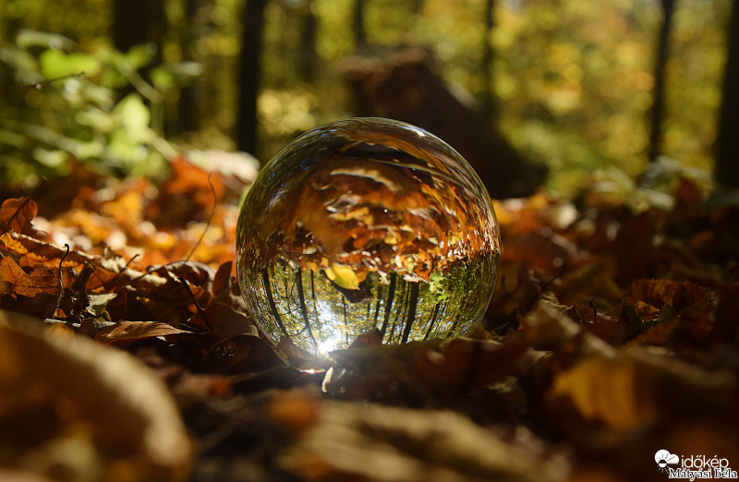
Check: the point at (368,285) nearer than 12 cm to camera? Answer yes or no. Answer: no
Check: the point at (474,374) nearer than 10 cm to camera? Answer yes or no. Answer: no
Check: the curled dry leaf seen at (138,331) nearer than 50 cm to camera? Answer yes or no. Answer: yes
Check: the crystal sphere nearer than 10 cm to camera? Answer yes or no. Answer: no
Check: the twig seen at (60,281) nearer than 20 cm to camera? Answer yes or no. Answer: no
